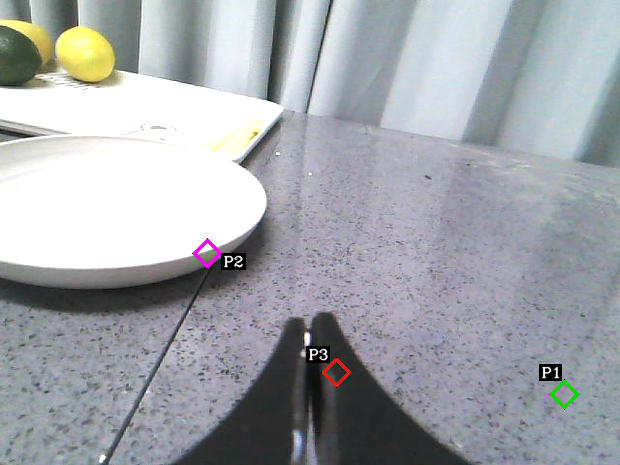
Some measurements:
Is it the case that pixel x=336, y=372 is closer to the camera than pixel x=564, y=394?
yes
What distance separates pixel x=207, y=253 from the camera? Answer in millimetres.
around 250 millimetres
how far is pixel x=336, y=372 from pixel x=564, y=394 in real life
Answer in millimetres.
around 193 millimetres
